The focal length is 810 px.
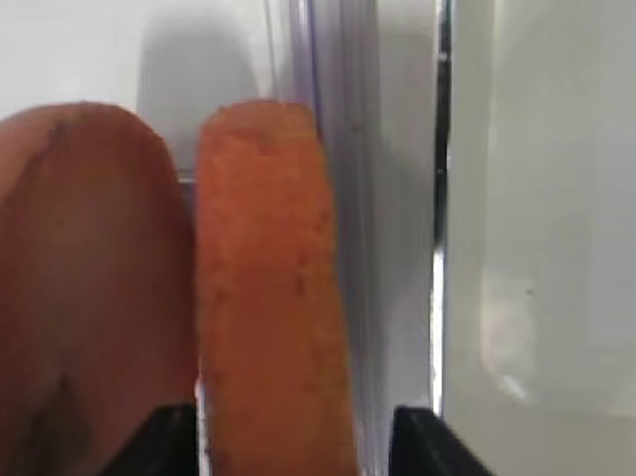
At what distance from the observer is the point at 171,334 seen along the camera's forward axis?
0.535 ft

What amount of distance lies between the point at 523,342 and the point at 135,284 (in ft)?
0.307

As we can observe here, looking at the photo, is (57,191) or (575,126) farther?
(575,126)

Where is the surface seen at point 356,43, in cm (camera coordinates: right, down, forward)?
(0.8, -3.9, 16.6)

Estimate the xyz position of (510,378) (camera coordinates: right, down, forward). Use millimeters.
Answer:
(46, 33, 195)

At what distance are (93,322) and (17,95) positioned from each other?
76 millimetres

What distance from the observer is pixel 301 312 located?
9.5 centimetres

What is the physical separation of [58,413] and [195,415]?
0.068 feet

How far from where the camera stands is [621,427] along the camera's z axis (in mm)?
193

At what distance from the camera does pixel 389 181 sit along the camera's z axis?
0.177 meters

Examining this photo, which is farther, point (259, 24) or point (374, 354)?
point (374, 354)

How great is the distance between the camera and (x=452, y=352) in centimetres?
19.1

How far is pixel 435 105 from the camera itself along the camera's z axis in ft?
0.550

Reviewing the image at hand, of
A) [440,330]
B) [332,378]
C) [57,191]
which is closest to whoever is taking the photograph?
[332,378]

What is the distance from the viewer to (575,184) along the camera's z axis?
17.2 cm

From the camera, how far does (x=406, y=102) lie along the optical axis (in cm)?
16.9

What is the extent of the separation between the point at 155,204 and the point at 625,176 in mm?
95

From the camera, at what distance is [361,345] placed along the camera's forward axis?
0.637 ft

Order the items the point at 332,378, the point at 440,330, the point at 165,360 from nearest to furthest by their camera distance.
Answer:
the point at 332,378 → the point at 165,360 → the point at 440,330

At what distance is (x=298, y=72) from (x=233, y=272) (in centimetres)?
8.2

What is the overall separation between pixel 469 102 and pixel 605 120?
2.7 cm

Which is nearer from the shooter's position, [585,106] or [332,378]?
[332,378]

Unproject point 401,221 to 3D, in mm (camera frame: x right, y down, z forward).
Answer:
(18, -4, 181)
